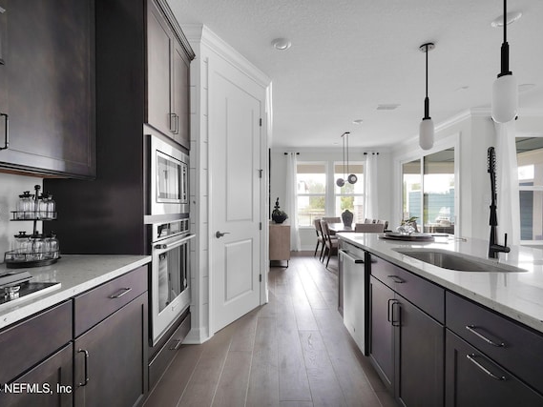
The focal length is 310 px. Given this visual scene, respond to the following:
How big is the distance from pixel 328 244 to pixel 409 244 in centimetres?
365

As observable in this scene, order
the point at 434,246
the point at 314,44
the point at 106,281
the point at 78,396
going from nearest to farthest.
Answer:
the point at 78,396
the point at 106,281
the point at 434,246
the point at 314,44

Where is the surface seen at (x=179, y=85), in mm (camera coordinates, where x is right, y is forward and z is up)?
(-669, 2294, 864)

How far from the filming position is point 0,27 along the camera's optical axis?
3.47ft

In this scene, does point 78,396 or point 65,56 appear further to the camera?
point 65,56

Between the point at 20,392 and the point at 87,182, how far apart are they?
111 cm

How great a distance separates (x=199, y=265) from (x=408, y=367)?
65.1 inches

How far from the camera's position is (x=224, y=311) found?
2.85 metres

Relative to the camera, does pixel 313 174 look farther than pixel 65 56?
Yes

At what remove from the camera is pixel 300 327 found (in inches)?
113

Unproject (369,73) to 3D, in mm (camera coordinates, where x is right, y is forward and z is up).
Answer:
(1073, 3435, 1418)

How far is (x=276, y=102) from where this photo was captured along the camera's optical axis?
4.42 m

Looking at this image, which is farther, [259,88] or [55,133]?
[259,88]

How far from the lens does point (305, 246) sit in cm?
802

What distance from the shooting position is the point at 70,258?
1595 millimetres

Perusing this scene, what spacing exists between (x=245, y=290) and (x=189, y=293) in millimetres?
811

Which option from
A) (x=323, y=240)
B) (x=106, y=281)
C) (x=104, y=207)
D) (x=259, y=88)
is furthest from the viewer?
(x=323, y=240)

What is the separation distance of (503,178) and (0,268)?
19.1 feet

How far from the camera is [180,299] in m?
2.23

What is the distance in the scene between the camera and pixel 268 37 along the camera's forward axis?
8.75ft

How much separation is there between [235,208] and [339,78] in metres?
1.93

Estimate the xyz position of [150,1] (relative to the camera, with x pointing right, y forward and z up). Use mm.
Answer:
(-671, 1740, 1121)

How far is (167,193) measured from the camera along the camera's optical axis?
200 centimetres
